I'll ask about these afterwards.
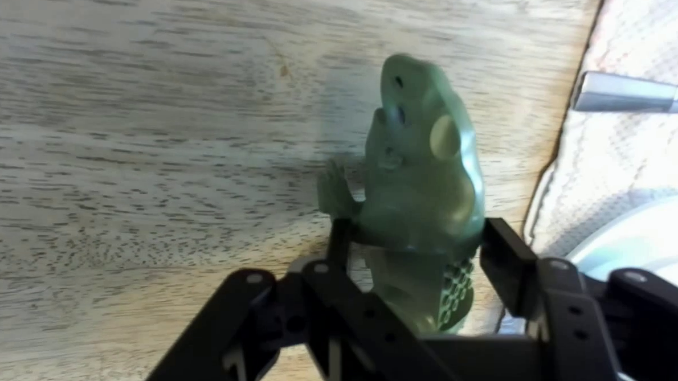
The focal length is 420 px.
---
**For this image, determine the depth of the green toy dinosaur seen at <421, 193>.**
Roughly 14.2cm.

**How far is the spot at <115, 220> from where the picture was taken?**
Roughly 17.6cm.

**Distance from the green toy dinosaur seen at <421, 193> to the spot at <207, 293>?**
Roughly 12.2cm.

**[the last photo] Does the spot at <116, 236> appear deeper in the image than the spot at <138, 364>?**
No.

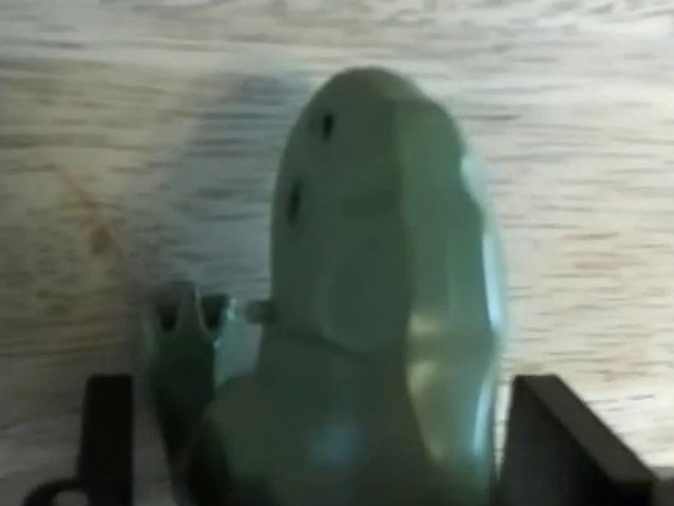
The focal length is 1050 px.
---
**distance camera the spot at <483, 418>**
Roughly 13.8cm.

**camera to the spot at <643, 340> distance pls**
Roughly 21.4cm.

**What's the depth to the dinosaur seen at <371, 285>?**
Roughly 13.5cm.

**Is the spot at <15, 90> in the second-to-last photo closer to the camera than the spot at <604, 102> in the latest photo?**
Yes.

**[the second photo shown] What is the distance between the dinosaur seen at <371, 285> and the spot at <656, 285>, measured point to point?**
Roughly 9.3cm.

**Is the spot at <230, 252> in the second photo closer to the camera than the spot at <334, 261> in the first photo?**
No.

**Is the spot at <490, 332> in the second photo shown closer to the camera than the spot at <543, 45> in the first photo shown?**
Yes.

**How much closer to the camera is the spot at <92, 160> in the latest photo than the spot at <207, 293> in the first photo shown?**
5.1cm.

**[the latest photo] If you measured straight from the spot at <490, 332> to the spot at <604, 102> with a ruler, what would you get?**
Roughly 6.8cm.

